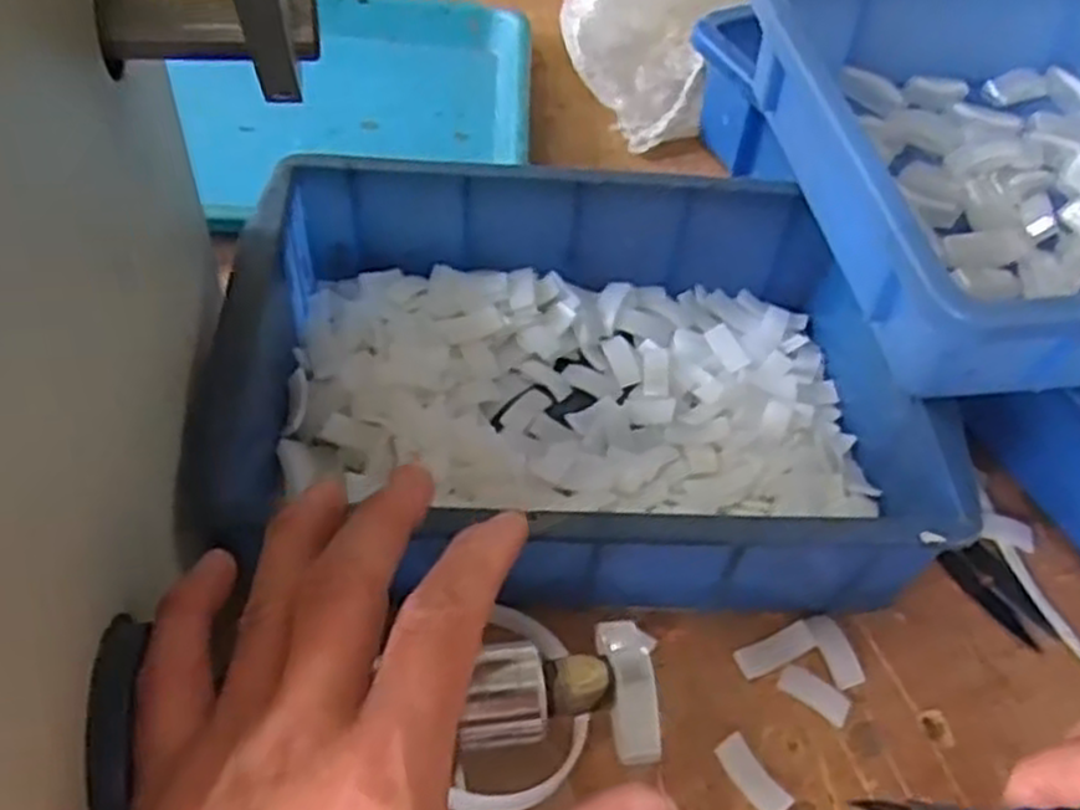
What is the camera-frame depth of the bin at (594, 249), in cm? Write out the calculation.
Edges: (187, 411), (968, 449)
Real span parallel to the image plane ≈ 35.2 cm
Apparent span = √((968 − 187)² + (449 − 411)²) = 782 px
Focal length ≈ 940 px
Distance = focal length × real span / apparent span = 940 × 35.2 / 782 = 42.3 cm
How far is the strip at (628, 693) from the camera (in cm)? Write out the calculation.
Edges: (624, 620), (633, 766)
Real span parallel to the image plane ≈ 4.2 cm
Apparent span = √((633 − 624)² + (766 − 620)²) = 146 px
Distance = focal length × real span / apparent span = 940 × 4.2 / 146 = 27.0 cm
